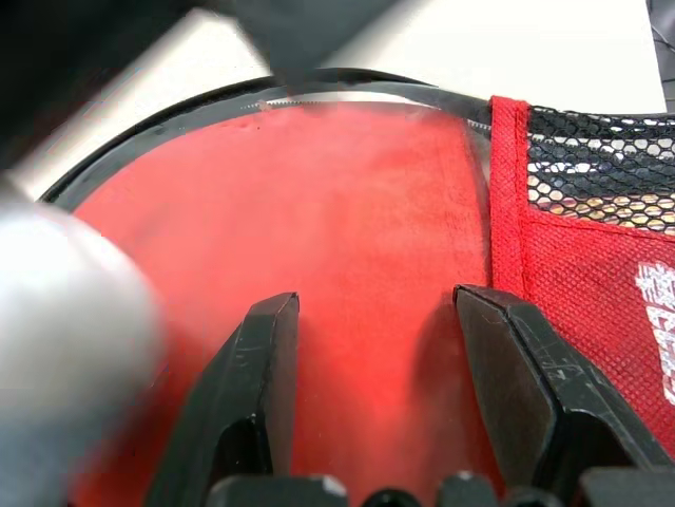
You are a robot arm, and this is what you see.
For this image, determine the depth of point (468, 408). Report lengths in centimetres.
Roughly 9.7 cm
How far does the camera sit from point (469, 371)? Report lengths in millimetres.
Roughly 103 mm
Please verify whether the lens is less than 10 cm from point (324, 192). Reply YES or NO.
NO
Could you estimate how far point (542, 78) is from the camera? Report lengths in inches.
Roughly 7.0 in
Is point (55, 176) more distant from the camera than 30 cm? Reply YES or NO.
NO
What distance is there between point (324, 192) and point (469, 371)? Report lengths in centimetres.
Roughly 7.5 cm
